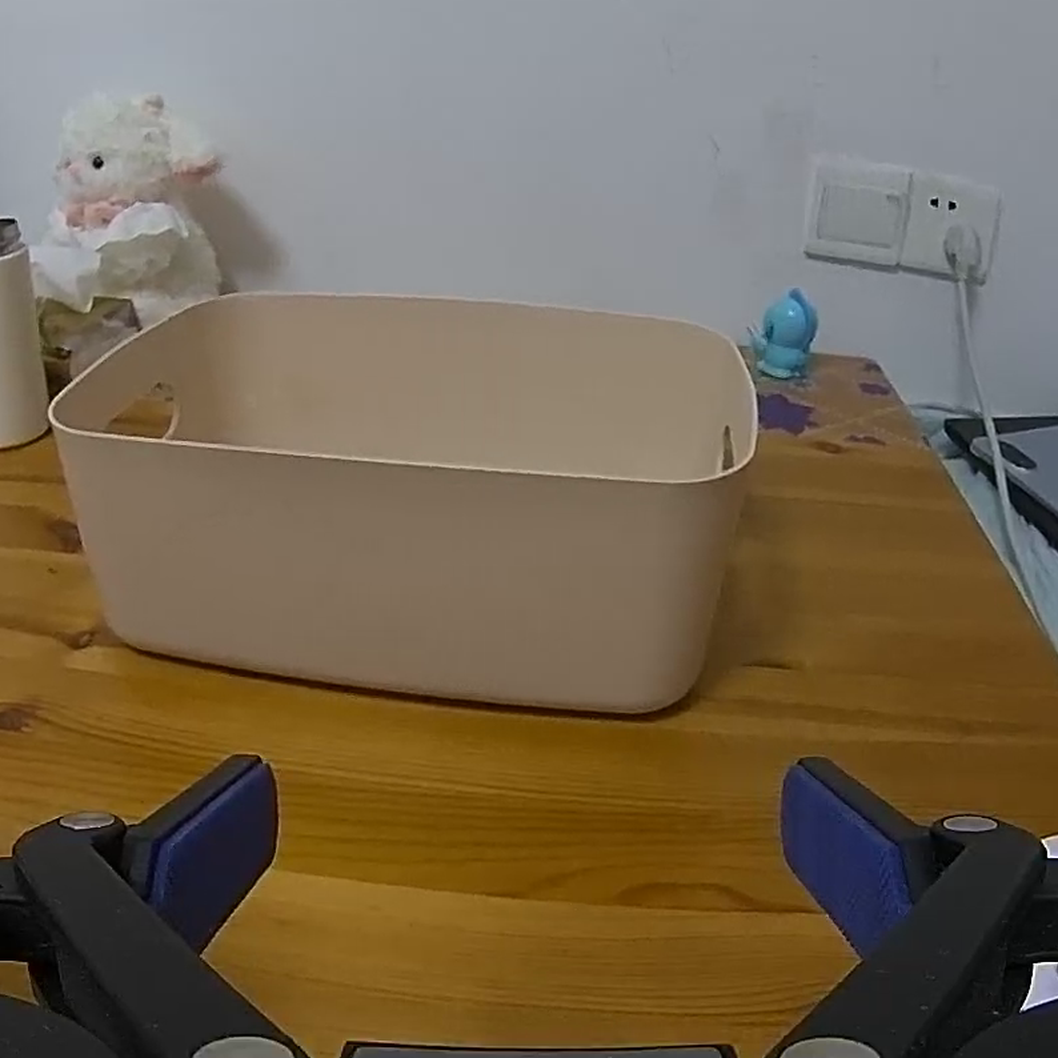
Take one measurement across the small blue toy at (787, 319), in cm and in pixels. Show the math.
True span: about 7.5 cm
Edges: (771, 376), (797, 287)
Span in pixels = sqrt((797 - 771)^2 + (376 - 287)^2) = 93 px
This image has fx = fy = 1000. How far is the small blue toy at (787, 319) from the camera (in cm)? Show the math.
Depth = focal length * true span / span in pixels = 1000 * 7.5 / 93 = 80.6 cm
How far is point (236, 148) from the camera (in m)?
0.795
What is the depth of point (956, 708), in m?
0.429
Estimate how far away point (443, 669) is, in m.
0.398
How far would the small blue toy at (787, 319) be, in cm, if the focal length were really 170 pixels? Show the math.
Depth = focal length * true span / span in pixels = 170 * 7.5 / 93 = 13.7 cm
